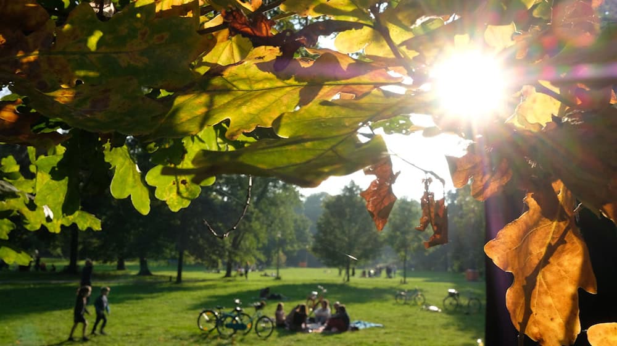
**Please estimate how far the brown dried leaf at <380, 191> lies from the green oak leaf at <267, 91>. I need it in cm.**
10.6 cm

**Estimate depth: the thin twig at <389, 39>. I need it in cm.**
39.1 cm

**How far is the thin twig at <389, 39> located from point <505, 246>, in cm?**
15.5 cm

**what depth is the green oak leaf at <267, 91> at
I need it in cm.**
41.3 cm

**nearer the camera? point <7, 16> or point <600, 64>**
Point <600, 64>

**So how far away from us is the brown dried leaf at <380, 191> in this picture, in cm?**
44.2 cm

